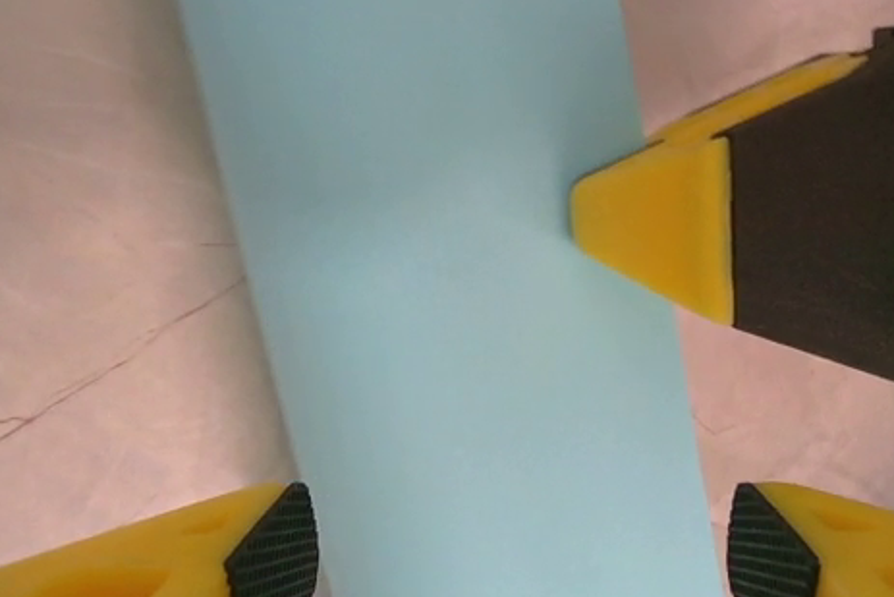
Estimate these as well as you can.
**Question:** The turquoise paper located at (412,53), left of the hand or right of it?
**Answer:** left

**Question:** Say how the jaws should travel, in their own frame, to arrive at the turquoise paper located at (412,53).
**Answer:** 2.0 centimeters to the left; 4.0 centimeters up; 7.8 centimeters forward

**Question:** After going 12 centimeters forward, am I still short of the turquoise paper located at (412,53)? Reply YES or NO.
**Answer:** NO

